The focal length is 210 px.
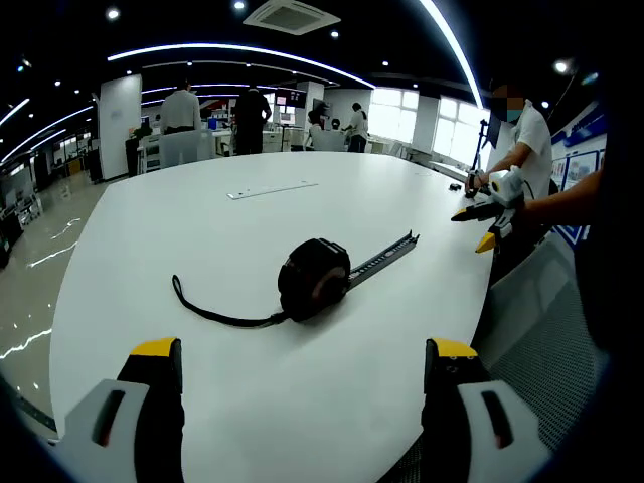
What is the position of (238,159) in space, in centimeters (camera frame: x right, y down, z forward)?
(-37.7, -43.6, 96.4)

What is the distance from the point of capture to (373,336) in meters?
0.22

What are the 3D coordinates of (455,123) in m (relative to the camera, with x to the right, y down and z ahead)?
(3.852, -3.335, 4.100)

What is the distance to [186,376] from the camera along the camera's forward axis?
0.15 meters

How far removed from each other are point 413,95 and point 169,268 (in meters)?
7.05

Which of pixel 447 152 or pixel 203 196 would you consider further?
pixel 447 152

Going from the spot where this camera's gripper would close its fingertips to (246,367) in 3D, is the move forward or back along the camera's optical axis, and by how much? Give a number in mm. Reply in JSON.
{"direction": "forward", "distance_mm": 59}

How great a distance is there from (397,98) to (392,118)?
0.73 m

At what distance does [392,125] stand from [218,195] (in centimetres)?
677.6

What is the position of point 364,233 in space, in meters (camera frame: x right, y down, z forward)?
(0.105, -0.025, 0.429)

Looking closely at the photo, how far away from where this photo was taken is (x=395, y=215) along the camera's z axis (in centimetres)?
54.2

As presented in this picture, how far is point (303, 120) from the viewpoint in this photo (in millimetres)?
5289

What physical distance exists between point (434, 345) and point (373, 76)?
23.298ft

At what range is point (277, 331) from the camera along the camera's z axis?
0.716 feet

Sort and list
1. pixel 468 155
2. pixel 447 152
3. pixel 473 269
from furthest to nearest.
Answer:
pixel 447 152
pixel 468 155
pixel 473 269

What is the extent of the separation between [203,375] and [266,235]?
0.27m

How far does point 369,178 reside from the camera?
86.8 centimetres

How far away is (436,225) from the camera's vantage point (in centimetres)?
53.2

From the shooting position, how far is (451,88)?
3.65 m

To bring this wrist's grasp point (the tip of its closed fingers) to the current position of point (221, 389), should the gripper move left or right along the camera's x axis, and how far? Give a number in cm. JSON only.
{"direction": "left", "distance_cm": 8.8}

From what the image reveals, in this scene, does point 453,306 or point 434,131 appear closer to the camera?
point 453,306

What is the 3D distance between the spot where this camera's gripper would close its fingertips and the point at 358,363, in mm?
109

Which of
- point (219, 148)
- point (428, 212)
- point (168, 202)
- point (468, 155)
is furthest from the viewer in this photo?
point (468, 155)

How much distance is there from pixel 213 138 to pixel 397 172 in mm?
1386

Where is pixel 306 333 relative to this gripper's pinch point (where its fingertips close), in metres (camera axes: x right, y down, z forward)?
(-0.012, 0.038, 0.105)

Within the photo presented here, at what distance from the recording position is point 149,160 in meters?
2.10
